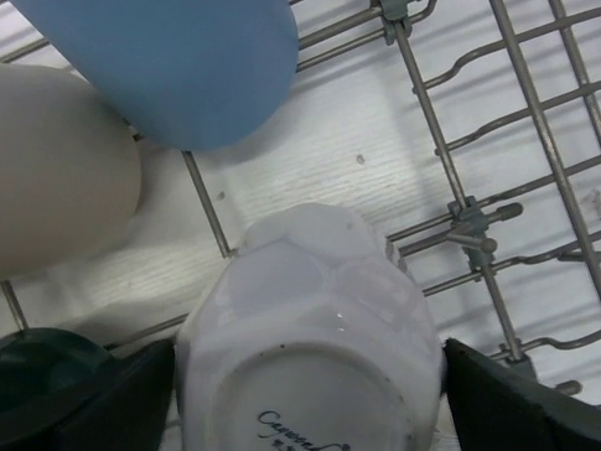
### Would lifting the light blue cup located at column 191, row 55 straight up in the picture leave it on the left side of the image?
Yes.

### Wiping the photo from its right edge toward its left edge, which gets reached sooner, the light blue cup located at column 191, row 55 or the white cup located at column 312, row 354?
The white cup.

